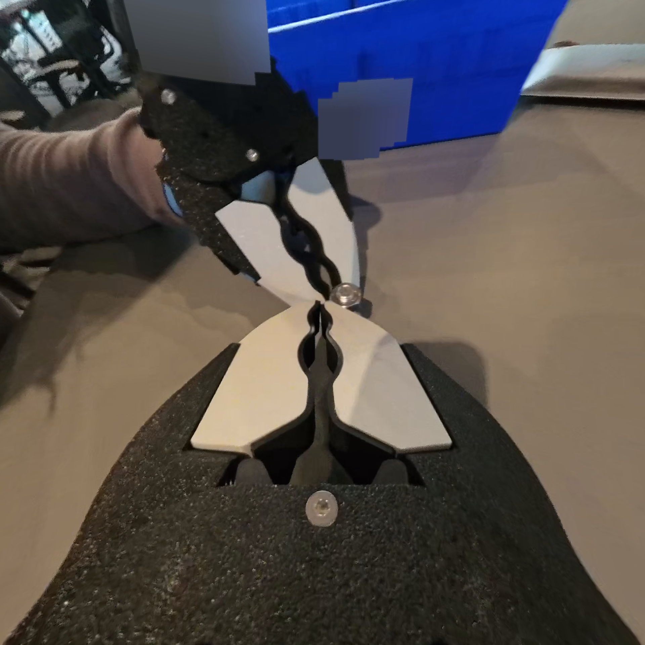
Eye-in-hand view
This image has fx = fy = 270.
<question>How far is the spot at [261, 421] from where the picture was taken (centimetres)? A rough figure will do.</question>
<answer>The z-distance from the camera to the spot at [261, 421] is 7 centimetres.</answer>
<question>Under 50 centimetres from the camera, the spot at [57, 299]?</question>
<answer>Yes</answer>
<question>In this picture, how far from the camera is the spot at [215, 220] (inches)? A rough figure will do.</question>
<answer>The distance between the lens and the spot at [215, 220] is 6 inches.</answer>
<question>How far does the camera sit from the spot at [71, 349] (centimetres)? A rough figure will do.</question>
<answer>The camera is separated from the spot at [71, 349] by 21 centimetres.</answer>
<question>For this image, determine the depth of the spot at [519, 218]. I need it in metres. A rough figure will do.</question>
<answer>The spot at [519, 218] has a depth from the camera of 0.20 metres.</answer>
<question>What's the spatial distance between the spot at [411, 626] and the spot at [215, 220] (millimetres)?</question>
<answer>The real-world distance between the spot at [411, 626] and the spot at [215, 220] is approximately 157 millimetres.</answer>
